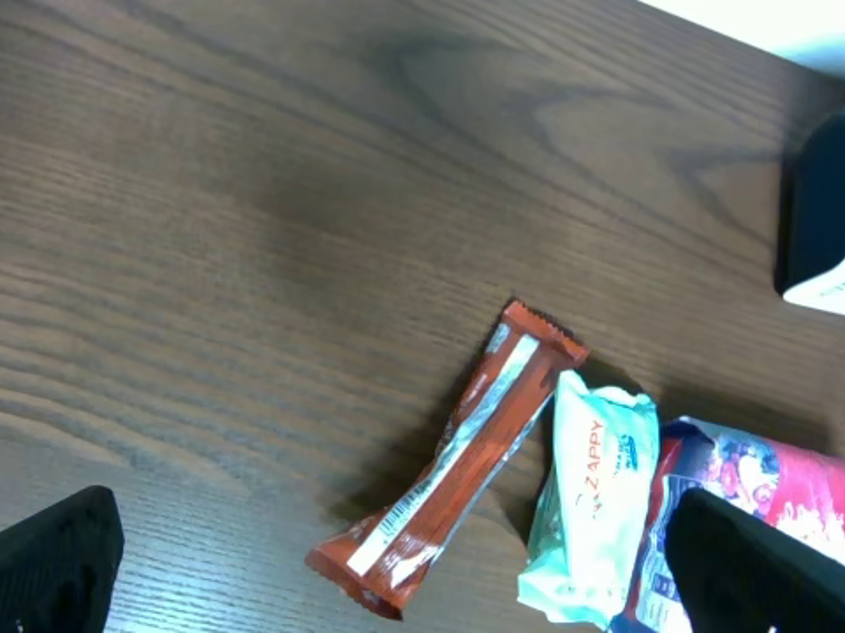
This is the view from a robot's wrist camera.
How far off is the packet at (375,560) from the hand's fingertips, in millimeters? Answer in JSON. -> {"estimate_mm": 175}
